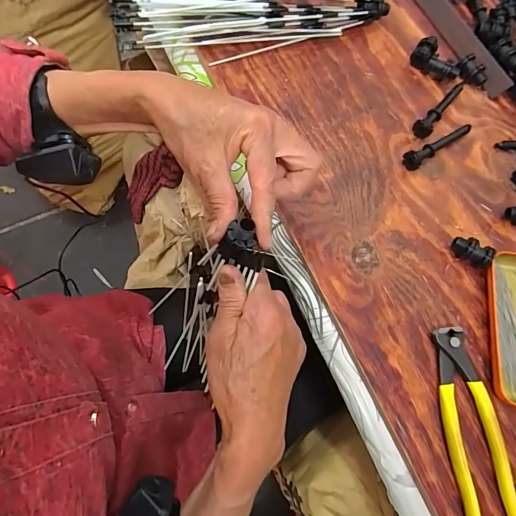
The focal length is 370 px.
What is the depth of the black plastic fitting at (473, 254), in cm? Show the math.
Endpoints: (452, 241), (491, 262)
True size ≈ 4.5 cm
Apparent size = √((491 − 452)² + (262 − 241)²) = 44 px
Depth = focal length × true size / apparent size = 370 × 4.5 / 44 = 37.8 cm
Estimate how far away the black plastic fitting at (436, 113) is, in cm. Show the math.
Endpoints: (464, 83), (413, 134)
True size ≈ 8.3 cm
Apparent size = √((464 − 413)² + (134 − 83)²) = 72 px
Depth = focal length × true size / apparent size = 370 × 8.3 / 72 = 42.7 cm
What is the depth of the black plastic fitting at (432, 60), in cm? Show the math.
Endpoints: (422, 38), (453, 79)
True size ≈ 6.2 cm
Apparent size = √((453 − 422)² + (79 − 38)²) = 51 px
Depth = focal length × true size / apparent size = 370 × 6.2 / 51 = 45.0 cm
